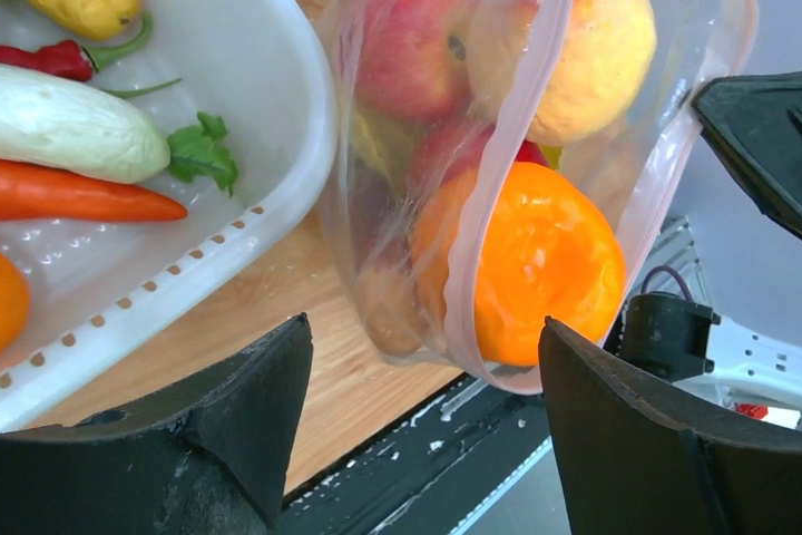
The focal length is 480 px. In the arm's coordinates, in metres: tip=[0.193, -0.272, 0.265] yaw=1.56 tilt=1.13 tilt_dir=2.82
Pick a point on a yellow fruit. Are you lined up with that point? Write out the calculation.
Yellow fruit: at (599, 73)
Going straight down, the gripper lands at: (240, 333)
Error right in the image ≈ 0.061 m
Error up in the image ≈ 0.095 m
Image right, in the arm's axes = (cos(yaw), sin(yaw)) = (cos(1.56), sin(1.56)) = (0.011, 1.000)
Image up, in the arm's axes = (-sin(yaw), cos(yaw)) = (-1.000, 0.011)
Move = error right * image right + error up * image up = 0.061 * (0.011, 1.000) + 0.095 * (-1.000, 0.011) = (-0.094, 0.062) m
Target = tip + move = (0.193, -0.272) + (-0.094, 0.062) = (0.099, -0.210) m
Length of the move = sqrt((-0.094)^2 + 0.062^2) = 0.113 m
Lined up (within 0.02 m)? 0.113 >= 0.02, so no
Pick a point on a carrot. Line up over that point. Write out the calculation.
Carrot: at (2, 190)
Going straight down, the gripper lands at: (240, 333)
Error right in the image ≈ -0.140 m
Error up in the image ≈ 0.075 m
Image right, in the arm's axes = (cos(yaw), sin(yaw)) = (cos(1.56), sin(1.56)) = (0.011, 1.000)
Image up, in the arm's axes = (-sin(yaw), cos(yaw)) = (-1.000, 0.011)
Move = error right * image right + error up * image up = -0.140 * (0.011, 1.000) + 0.075 * (-1.000, 0.011) = (-0.077, -0.139) m
Target = tip + move = (0.193, -0.272) + (-0.077, -0.139) = (0.116, -0.411) m
Length of the move = sqrt((-0.077)^2 + (-0.139)^2) = 0.159 m
Lined up before moving (within 0.02 m)? 0.159 >= 0.02, so no
